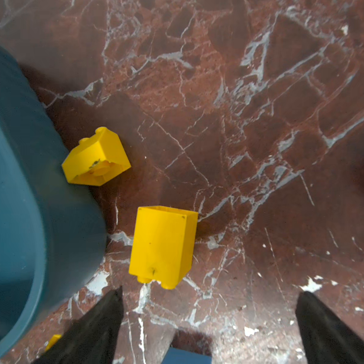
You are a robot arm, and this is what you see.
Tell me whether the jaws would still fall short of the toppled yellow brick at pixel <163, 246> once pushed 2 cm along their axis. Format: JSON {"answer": true}
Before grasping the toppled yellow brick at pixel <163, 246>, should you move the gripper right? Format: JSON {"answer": false}
